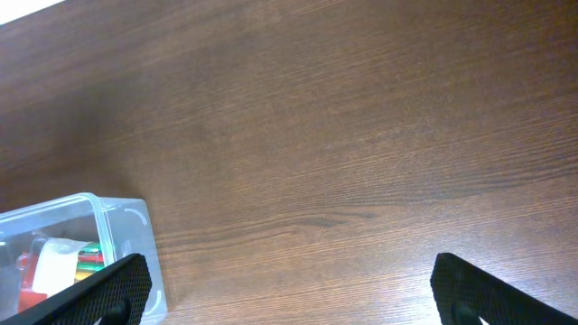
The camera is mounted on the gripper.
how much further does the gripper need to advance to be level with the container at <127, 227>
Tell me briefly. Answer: Estimated 20.9 centimeters.
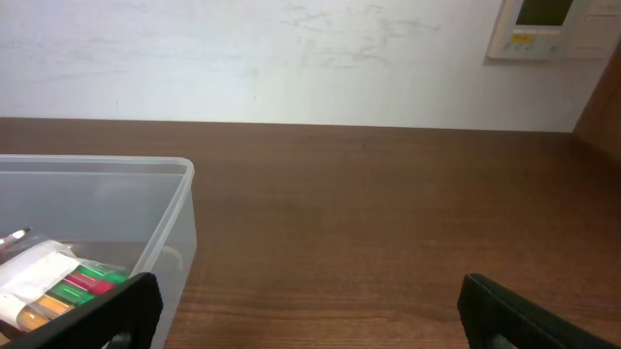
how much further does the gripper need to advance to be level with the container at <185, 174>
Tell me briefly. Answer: Estimated 17.5 centimeters.
